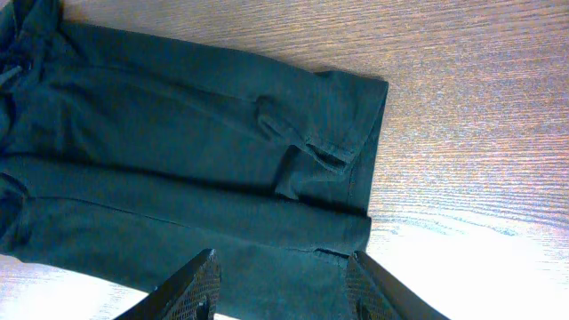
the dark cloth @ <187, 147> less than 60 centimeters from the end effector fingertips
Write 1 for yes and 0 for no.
1
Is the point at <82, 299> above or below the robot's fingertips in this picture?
below
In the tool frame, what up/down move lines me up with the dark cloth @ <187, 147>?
down: 4.8 centimeters
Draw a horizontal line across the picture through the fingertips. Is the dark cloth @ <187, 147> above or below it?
above
